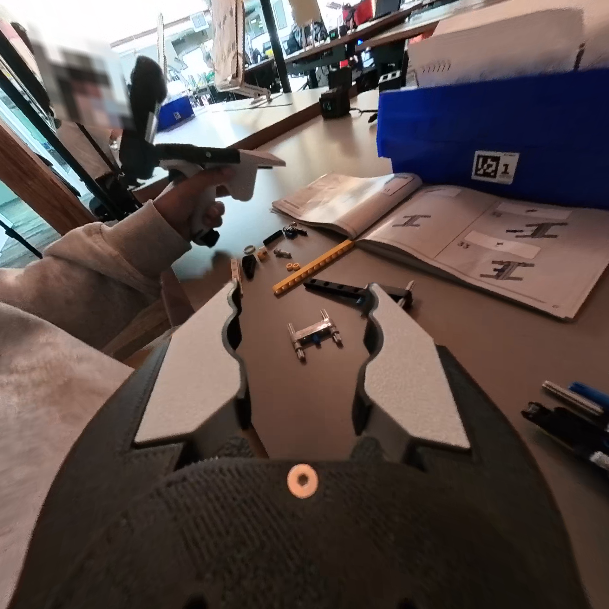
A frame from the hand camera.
The surface at (116,418) is at a depth of 65 millimeters.
From the lens, the surface at (119,389) is about 72 millimeters away.
As far as I can tell, the surface at (291,222) is 364 millimeters from the camera.
